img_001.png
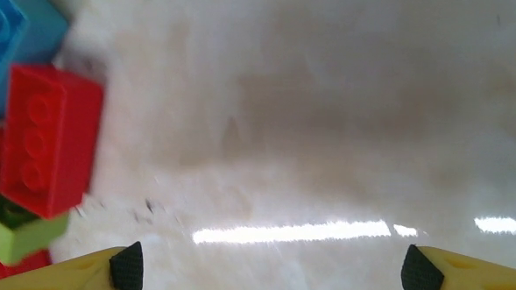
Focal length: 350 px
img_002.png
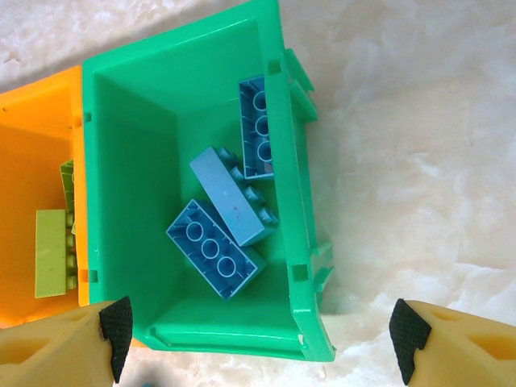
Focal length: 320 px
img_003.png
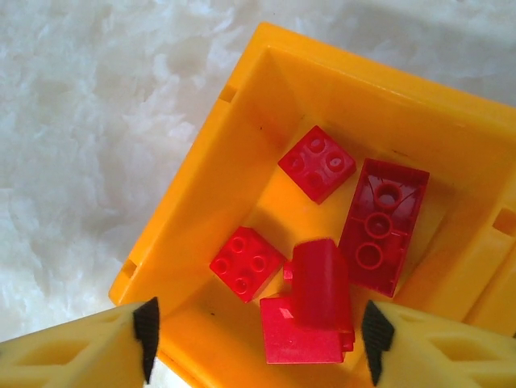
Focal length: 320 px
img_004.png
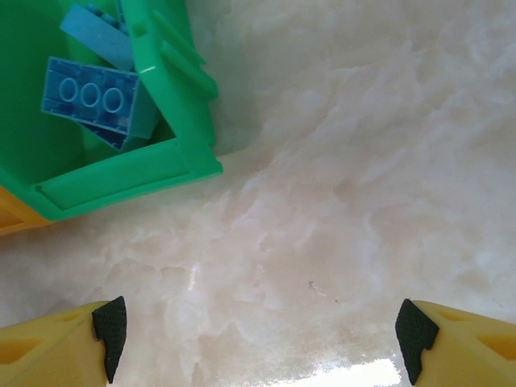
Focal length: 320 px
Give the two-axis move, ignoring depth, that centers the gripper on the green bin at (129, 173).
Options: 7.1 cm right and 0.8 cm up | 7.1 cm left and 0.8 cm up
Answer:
7.1 cm left and 0.8 cm up
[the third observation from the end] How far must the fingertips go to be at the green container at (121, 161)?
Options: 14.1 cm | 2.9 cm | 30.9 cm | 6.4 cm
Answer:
14.1 cm
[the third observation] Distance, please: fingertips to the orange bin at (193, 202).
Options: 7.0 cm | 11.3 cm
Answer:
7.0 cm
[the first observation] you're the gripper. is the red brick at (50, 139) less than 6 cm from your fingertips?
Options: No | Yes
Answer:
No
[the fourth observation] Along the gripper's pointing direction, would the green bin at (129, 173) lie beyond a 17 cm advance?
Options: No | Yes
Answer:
No
